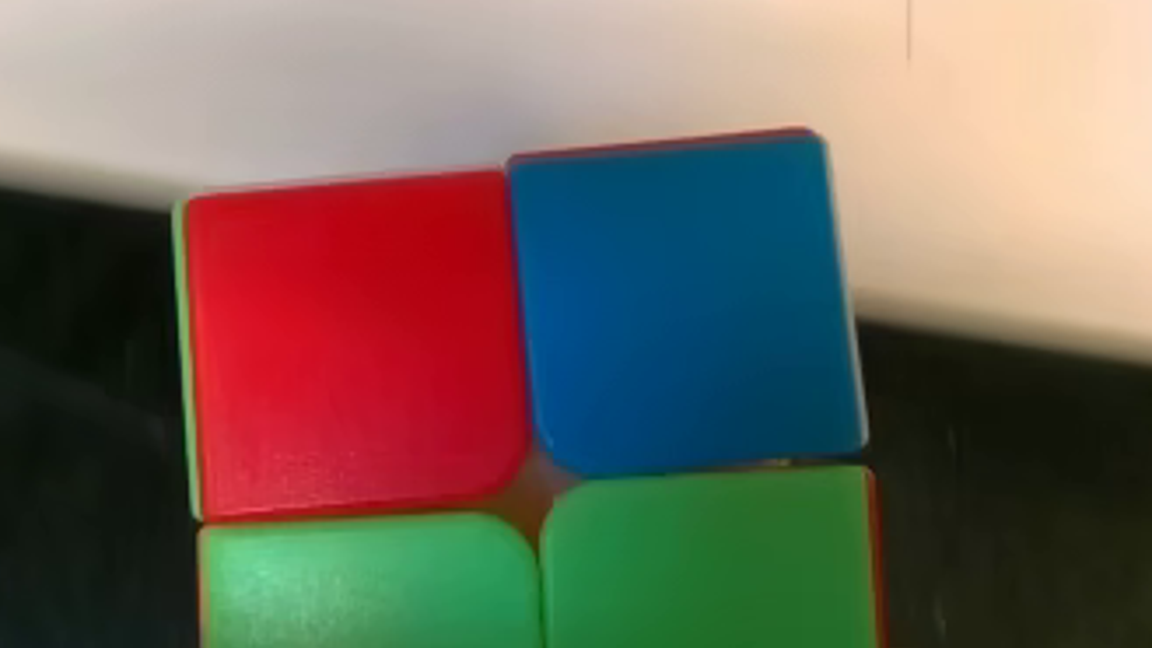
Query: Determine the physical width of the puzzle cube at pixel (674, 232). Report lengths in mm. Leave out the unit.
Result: 23
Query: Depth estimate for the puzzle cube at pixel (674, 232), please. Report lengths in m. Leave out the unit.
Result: 0.085
